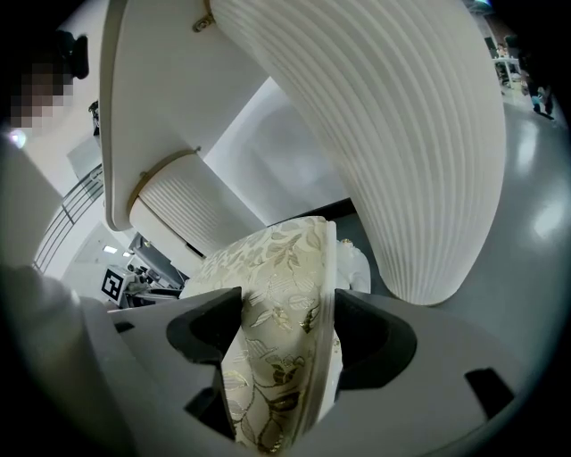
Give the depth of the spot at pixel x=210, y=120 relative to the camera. About 36.9 centimetres
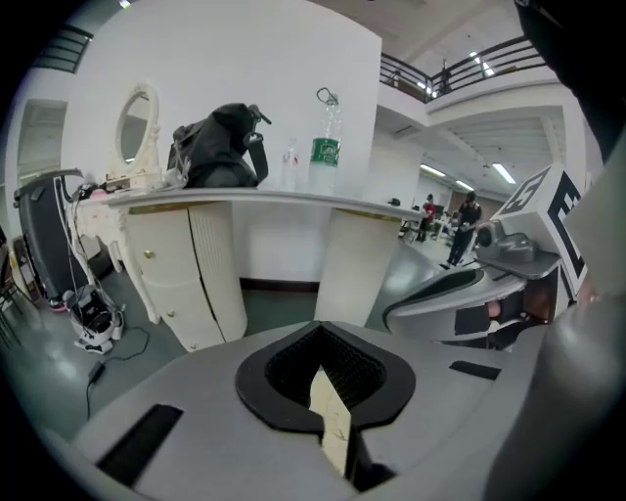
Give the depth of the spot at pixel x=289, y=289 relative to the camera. About 109.7 centimetres
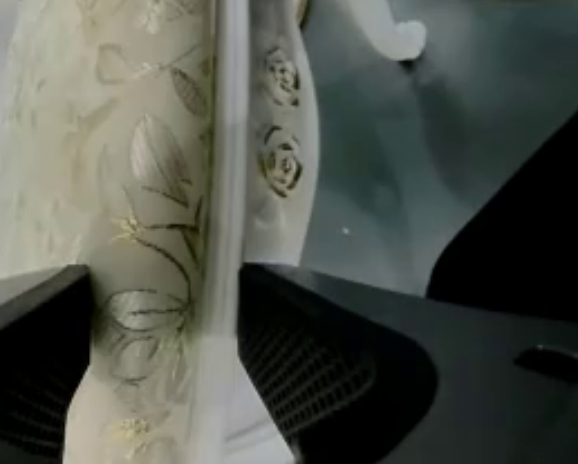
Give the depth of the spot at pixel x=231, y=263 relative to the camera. About 9.9 centimetres
